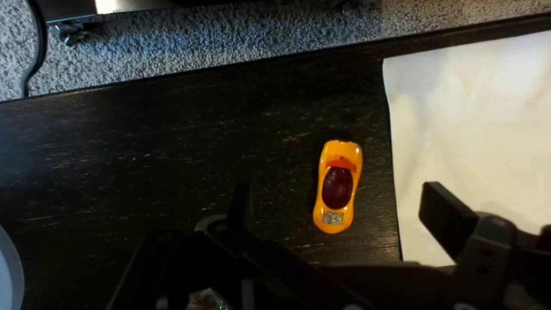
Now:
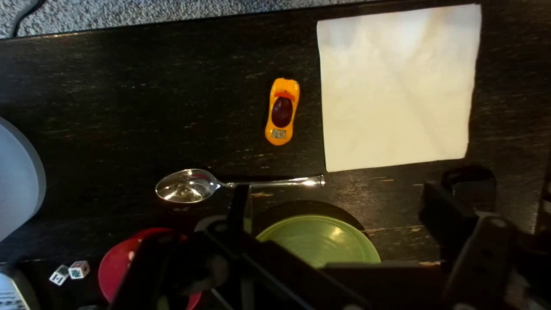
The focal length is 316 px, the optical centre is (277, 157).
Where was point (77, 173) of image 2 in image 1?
[63, 272]
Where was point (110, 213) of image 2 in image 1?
out of view
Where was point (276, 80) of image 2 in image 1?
[328, 143]
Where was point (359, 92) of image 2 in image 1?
[449, 154]
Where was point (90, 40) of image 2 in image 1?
[80, 101]
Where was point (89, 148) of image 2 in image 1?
[78, 240]
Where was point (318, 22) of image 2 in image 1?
[384, 60]
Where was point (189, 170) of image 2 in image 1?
hidden
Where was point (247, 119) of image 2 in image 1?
[286, 197]
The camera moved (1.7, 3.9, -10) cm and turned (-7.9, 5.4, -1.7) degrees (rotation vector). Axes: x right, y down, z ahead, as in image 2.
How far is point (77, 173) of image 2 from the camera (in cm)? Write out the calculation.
Match in image 1: (63, 272)
Lens distortion: small
With the camera's turn undone = (63, 272) rotated by (7.9, -5.4, 1.7) degrees = (23, 224)
Disparity in x = 23 − 77 = -54 px
Pixels from centre = 23 − 277 = -254 px
Depth = (focal length × move right − pixels from centre × move ahead) ÷ disparity = (316 × 1.7 − (-254) × (-10)) ÷ (-54) = (537.2 − 2540) ÷ (-54) = -2002.8 ÷ (-54) = 37.1 cm
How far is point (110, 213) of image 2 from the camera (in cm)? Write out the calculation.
Match in image 1: out of view, so can't triangulate
Depth by eye ≈ 39.0 cm
